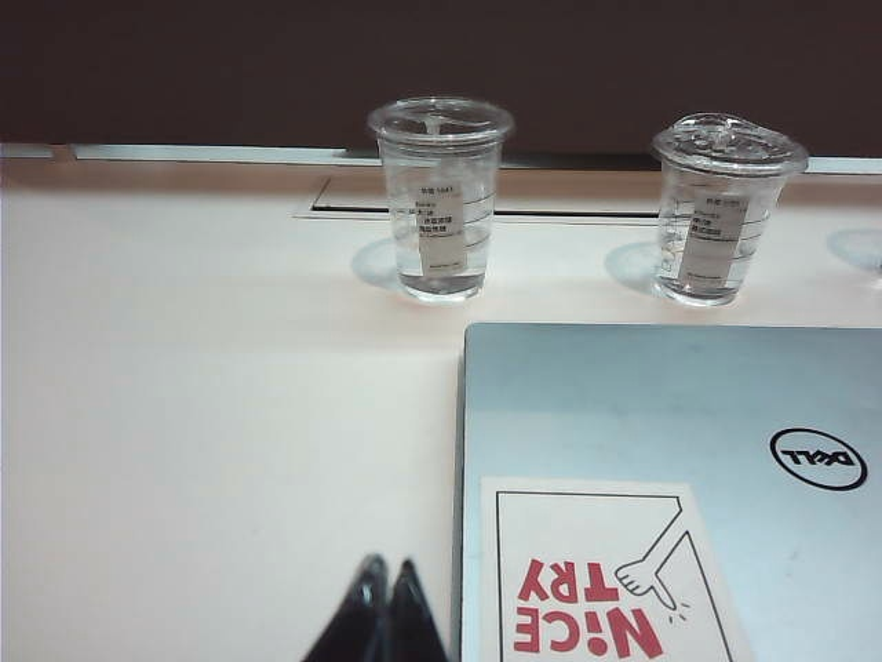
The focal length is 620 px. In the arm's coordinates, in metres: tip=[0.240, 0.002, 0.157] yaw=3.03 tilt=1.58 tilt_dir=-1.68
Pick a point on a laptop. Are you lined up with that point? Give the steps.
Laptop: pixel (662, 470)
Spot straight below the gripper: below the picture
Offset right in the picture ≈ 0.100 m
Offset up in the picture ≈ 0.154 m
Picture right, in the arm's axes = (cos(yaw), sin(yaw)) = (cos(3.03), sin(3.03)) = (-0.994, 0.111)
Picture up, in the arm's axes = (-sin(yaw), cos(yaw)) = (-0.111, -0.994)
Move = offset right · picture right + offset up · picture up = 0.100 · (-0.994, 0.111) + 0.154 · (-0.111, -0.994) = (-0.116, -0.142) m
New position = tip + move = (0.240, 0.002) + (-0.116, -0.142) = (0.124, -0.140) m
Length of the move = √((-0.116)² + (-0.142)²) = 0.183 m
Lined up (within 0.02 m)? 0.183 ≥ 0.02, so no
